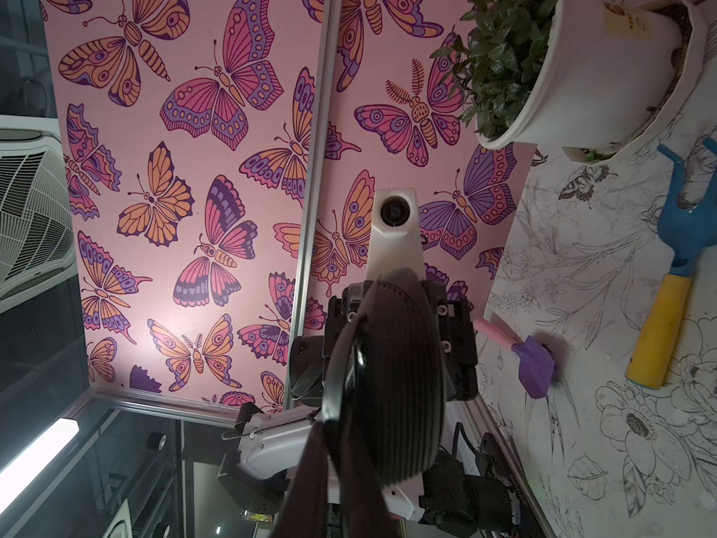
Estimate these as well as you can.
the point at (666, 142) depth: 34.1 centimetres
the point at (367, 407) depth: 9.0 centimetres
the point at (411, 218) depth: 23.6 centimetres
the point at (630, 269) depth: 36.3 centimetres
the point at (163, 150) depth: 60.8 centimetres
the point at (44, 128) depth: 162.9 centimetres
